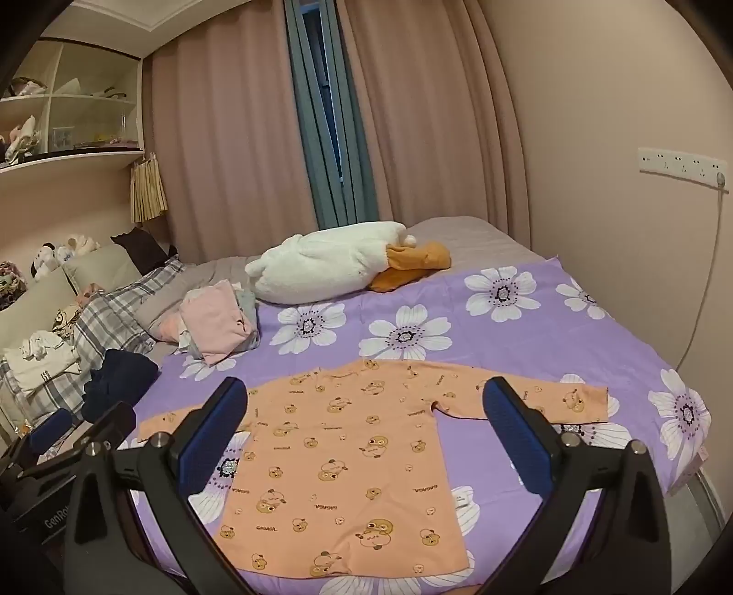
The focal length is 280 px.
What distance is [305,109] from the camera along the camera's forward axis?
1248 millimetres

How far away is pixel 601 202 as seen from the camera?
811mm

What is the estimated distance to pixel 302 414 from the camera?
0.513 meters

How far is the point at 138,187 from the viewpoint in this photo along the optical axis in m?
1.257

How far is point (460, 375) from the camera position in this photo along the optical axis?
53.0cm

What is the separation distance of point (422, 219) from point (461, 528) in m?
1.470

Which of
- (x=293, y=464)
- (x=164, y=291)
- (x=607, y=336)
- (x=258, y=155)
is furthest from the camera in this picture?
(x=258, y=155)

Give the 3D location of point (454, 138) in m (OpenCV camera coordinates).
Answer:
(0.475, -0.881, 1.305)

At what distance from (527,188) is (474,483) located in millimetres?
1634

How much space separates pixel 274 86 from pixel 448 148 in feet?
3.466

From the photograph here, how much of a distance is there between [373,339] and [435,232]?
771mm

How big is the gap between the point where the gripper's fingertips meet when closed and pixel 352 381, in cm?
47.6

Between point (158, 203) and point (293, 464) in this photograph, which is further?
point (158, 203)

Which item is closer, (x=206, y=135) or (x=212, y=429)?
(x=212, y=429)

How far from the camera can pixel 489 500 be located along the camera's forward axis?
0.280 metres

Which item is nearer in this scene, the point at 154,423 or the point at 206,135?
the point at 154,423

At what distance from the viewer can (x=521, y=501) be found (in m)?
0.262

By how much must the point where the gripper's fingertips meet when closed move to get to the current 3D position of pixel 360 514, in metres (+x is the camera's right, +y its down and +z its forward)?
(-0.011, 0.256, 0.173)

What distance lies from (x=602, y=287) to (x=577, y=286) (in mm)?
404

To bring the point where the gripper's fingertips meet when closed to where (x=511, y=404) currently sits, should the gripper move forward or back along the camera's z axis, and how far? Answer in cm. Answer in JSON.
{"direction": "back", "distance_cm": 4.6}

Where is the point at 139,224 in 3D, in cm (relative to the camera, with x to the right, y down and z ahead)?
(-153.8, -50.5, 138.8)

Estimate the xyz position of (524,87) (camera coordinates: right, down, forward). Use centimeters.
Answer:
(85.4, -115.8, 102.6)

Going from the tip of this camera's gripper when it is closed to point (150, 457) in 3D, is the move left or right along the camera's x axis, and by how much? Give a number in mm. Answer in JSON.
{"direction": "left", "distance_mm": 64}

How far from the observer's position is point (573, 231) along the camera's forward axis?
1.071 meters

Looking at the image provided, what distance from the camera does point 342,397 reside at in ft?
1.782

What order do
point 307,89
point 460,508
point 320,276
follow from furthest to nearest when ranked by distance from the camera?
point 307,89 > point 320,276 > point 460,508

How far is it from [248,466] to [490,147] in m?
1.730
